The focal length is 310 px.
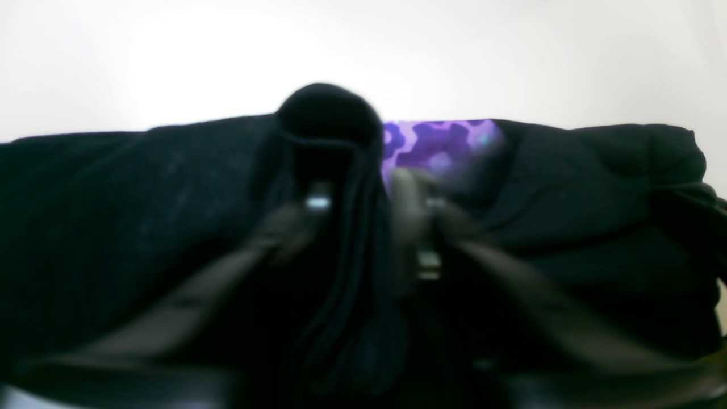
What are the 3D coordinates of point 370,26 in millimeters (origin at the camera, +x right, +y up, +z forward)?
(0, 121, 207)

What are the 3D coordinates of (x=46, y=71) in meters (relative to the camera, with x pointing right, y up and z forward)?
(-0.169, 0.072, 0.158)

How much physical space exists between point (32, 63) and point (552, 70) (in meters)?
0.323

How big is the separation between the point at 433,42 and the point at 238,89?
134 mm

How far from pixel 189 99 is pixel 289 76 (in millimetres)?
58

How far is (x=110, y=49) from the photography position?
16.6 centimetres

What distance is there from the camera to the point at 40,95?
0.155 meters

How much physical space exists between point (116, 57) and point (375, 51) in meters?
0.149

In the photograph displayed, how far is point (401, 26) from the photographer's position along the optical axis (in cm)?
21.2

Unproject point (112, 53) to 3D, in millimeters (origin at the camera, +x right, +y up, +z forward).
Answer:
(-141, 85, 166)

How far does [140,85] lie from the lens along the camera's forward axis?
0.167m

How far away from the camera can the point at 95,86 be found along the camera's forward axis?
16.2cm

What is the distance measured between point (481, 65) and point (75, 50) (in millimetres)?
245

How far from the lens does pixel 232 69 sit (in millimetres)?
180

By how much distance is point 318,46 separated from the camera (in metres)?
0.196

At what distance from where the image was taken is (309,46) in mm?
194

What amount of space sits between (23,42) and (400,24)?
21.4 centimetres

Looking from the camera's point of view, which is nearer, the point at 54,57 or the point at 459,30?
the point at 54,57

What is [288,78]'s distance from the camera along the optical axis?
188 millimetres

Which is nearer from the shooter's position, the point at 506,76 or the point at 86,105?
the point at 86,105
